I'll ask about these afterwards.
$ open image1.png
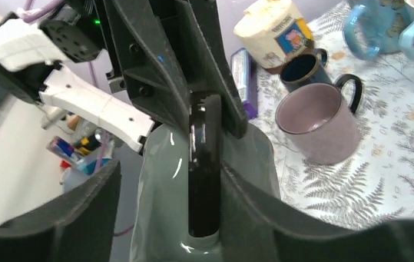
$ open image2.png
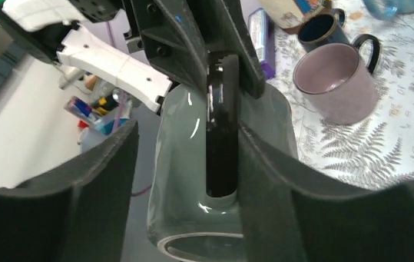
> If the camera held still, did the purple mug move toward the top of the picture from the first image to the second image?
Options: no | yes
yes
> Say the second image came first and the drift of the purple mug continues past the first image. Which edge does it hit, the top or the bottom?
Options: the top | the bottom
the bottom
